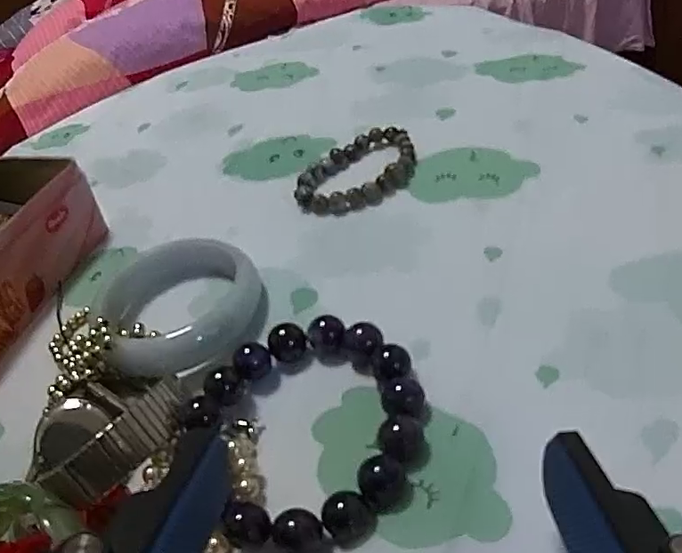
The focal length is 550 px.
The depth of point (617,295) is 0.17 m.
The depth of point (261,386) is 0.18 m.
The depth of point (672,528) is 0.11 m.
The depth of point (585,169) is 0.23 m.
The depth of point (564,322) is 0.17 m.
